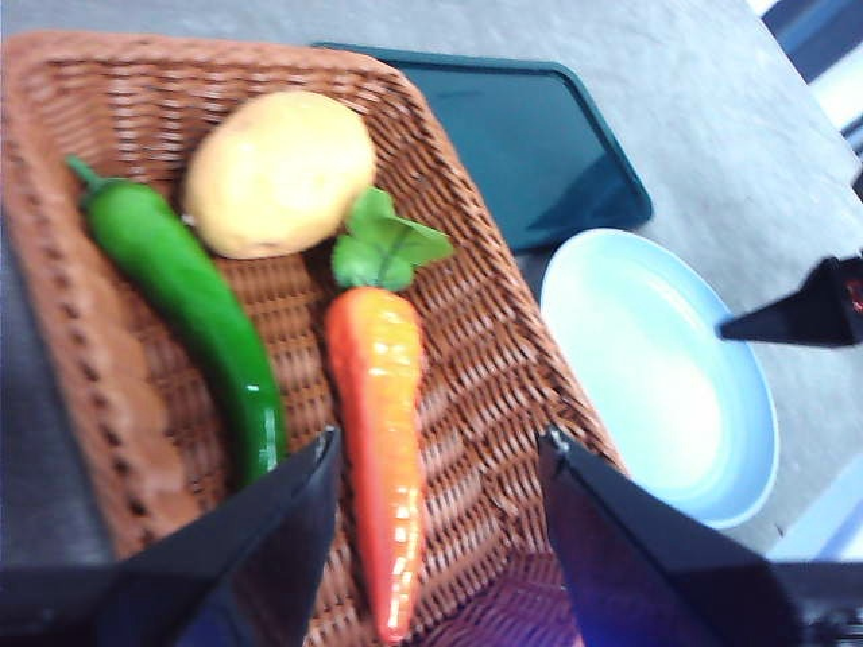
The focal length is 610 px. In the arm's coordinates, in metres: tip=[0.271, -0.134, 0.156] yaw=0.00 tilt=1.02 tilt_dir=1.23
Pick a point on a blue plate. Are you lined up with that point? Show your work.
Blue plate: pixel (681, 398)
Spot straight below the gripper: (266, 576)
Error right in the picture ≈ 0.268 m
Error up in the picture ≈ 0.138 m
Picture right, in the arm's axes = (cos(yaw), sin(yaw)) = (cos(0.00), sin(0.00)) = (1.000, 0.000)
Picture up, in the arm's axes = (-sin(yaw), cos(yaw)) = (0.000, 1.000)
Move = error right · picture right + error up · picture up = 0.268 · (1.000, 0.000) + 0.138 · (0.000, 1.000) = (0.268, 0.138) m
New position = tip + move = (0.271, -0.134) + (0.268, 0.138) = (0.539, 0.004) m
Distance to move = √(0.268² + 0.138²) = 0.301 m
Lined up (within 0.02 m)? 0.301 ≥ 0.02, so no
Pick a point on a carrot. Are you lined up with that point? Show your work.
Carrot: pixel (372, 326)
Spot straight below the gripper: (266, 576)
Error right in the picture ≈ 0.018 m
Error up in the picture ≈ 0.092 m
Picture right, in the arm's axes = (cos(yaw), sin(yaw)) = (cos(0.00), sin(0.00)) = (1.000, 0.000)
Picture up, in the arm's axes = (-sin(yaw), cos(yaw)) = (0.000, 1.000)
Move = error right · picture right + error up · picture up = 0.018 · (1.000, 0.000) + 0.092 · (0.000, 1.000) = (0.018, 0.092) m
New position = tip + move = (0.271, -0.134) + (0.018, 0.092) = (0.289, -0.042) m
Distance to move = √(0.018² + 0.092²) = 0.094 m
Lined up (within 0.02 m)? 0.094 ≥ 0.02, so no
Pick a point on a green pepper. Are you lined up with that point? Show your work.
Green pepper: pixel (132, 223)
Spot straight below the gripper: (266, 576)
Error right in the picture ≈ -0.080 m
Error up in the picture ≈ 0.112 m
Picture right, in the arm's axes = (cos(yaw), sin(yaw)) = (cos(0.00), sin(0.00)) = (1.000, 0.000)
Picture up, in the arm's axes = (-sin(yaw), cos(yaw)) = (0.000, 1.000)
Move = error right · picture right + error up · picture up = -0.080 · (1.000, 0.000) + 0.112 · (0.000, 1.000) = (-0.080, 0.112) m
New position = tip + move = (0.271, -0.134) + (-0.080, 0.112) = (0.191, -0.022) m
Distance to move = √((-0.080)² + 0.112²) = 0.138 m
Lined up (within 0.02 m)? 0.138 ≥ 0.02, so no
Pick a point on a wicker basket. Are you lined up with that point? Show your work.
Wicker basket: pixel (127, 101)
Spot straight below the gripper: (266, 576)
Error right in the picture ≈ -0.097 m
Error up in the picture ≈ 0.170 m
Picture right, in the arm's axes = (cos(yaw), sin(yaw)) = (cos(0.00), sin(0.00)) = (1.000, 0.000)
Picture up, in the arm's axes = (-sin(yaw), cos(yaw)) = (0.000, 1.000)
Move = error right · picture right + error up · picture up = -0.097 · (1.000, 0.000) + 0.170 · (0.000, 1.000) = (-0.097, 0.170) m
New position = tip + move = (0.271, -0.134) + (-0.097, 0.170) = (0.174, 0.036) m
Distance to move = √((-0.097)² + 0.170²) = 0.196 m
Lined up (within 0.02 m)? 0.196 ≥ 0.02, so no
